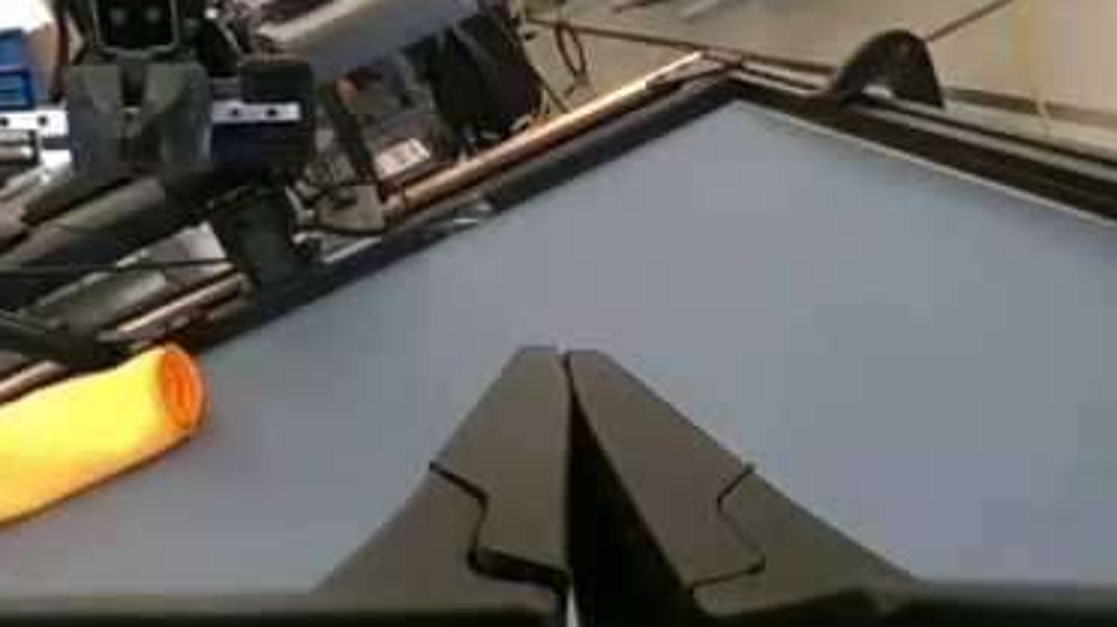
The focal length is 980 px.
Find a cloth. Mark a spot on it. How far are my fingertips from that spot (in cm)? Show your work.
Where the fingertips would meet: pixel (559, 393), depth ≈ 10.9 cm
Cloth: pixel (109, 418), depth ≈ 58.0 cm
Ahead = object depth − fingertip depth = 58.0 − 10.9 = 47.1 cm
Right of the fingertips ≈ -22.1 cm
Down from the fingertips ≈ 9.6 cm
Distance = √(ahead² + right² + down²) = √(47.1² + (-22.1)² + 9.6²) = 52.9 cm
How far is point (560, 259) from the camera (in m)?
0.636
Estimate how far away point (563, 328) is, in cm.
54.3
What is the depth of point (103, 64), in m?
0.551
